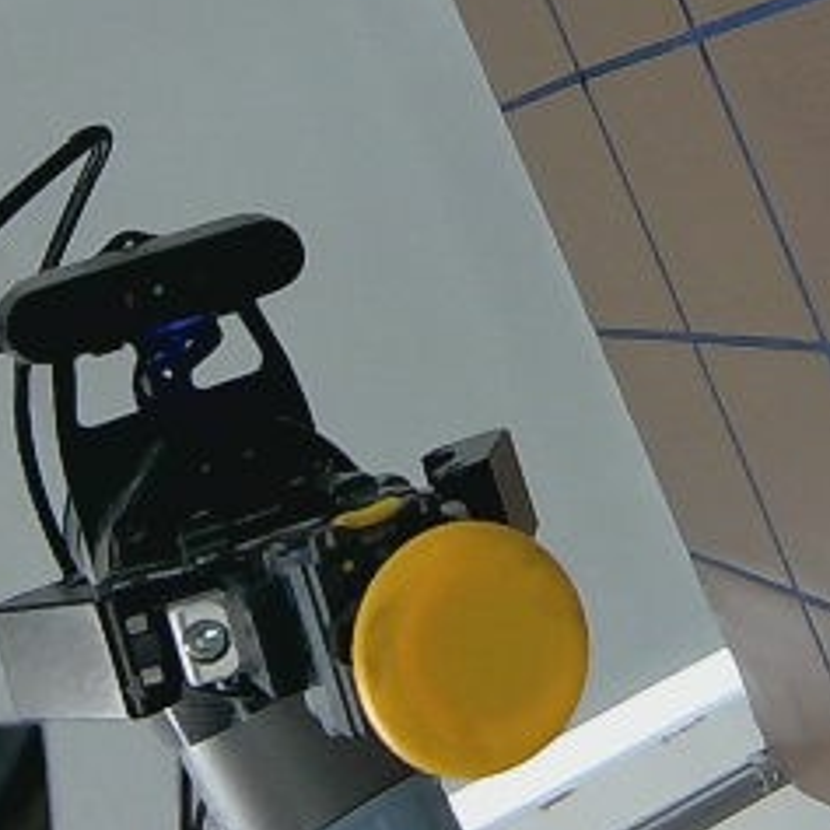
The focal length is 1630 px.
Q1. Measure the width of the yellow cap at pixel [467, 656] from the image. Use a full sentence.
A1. The yellow cap at pixel [467, 656] is approximately 0.036 m in width.

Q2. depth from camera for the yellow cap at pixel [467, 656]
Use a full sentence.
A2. The yellow cap at pixel [467, 656] appears at a camera distance of 0.246 m.

